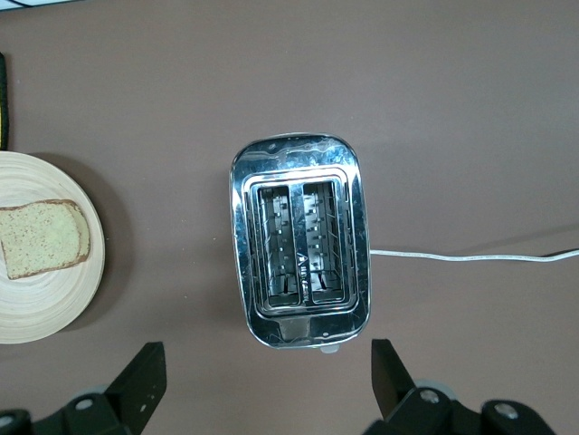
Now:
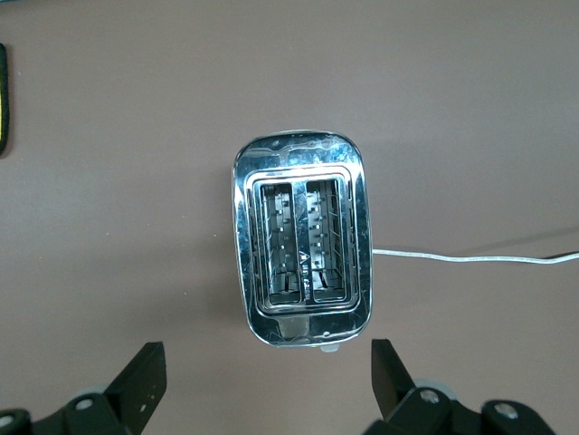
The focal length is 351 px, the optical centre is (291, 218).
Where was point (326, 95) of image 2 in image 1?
[322, 98]
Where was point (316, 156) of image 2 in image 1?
[312, 158]
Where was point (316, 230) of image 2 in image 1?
[314, 232]
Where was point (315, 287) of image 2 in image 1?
[313, 289]
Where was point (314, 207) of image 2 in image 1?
[312, 209]
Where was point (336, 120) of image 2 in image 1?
[333, 122]
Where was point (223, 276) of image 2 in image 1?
[223, 279]
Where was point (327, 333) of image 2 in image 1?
[326, 335]
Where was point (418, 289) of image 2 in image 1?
[417, 289]
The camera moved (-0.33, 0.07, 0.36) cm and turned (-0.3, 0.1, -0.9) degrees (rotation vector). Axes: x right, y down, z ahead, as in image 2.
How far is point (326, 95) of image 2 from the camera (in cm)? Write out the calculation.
Same point in image 1: (322, 98)
Lens distortion: small
Without the rotation = (322, 98) rotated by (0.3, -0.1, 0.9) degrees = (323, 96)
Shift in x = 323 − 326 = -3 px, too small to triangulate
Estimated depth ≈ 56.0 cm
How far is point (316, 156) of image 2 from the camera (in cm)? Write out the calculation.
Same point in image 1: (312, 158)
Lens distortion: small
Without the rotation = (312, 158) rotated by (0.3, -0.1, 0.9) degrees = (312, 156)
Shift in x = 312 − 316 = -4 px, too small to triangulate
Estimated depth ≈ 38.5 cm
